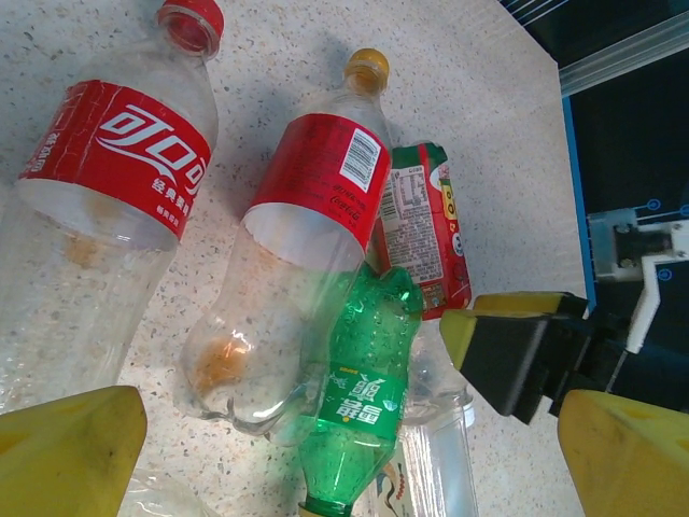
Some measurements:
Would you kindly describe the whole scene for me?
Several used drink containers and pieces of packaging lie close together on a pale speckled surface. Yellow-tipped gripper fingers reach in from the edges of the view, and a dark area with some metal hardware can be seen on the right.
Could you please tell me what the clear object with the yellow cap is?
It is an empty-looking plastic drink bottle with a red label.
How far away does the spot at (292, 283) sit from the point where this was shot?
7.8 inches
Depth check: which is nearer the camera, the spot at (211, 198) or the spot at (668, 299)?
the spot at (211, 198)
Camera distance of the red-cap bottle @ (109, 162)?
5.9 inches
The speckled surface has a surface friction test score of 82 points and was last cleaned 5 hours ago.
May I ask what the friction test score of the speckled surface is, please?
The speckled surface's friction test score is 82 points.
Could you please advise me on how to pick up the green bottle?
Grip it gently around the middle, as its thin plastic looks dented and could easily crumple further.
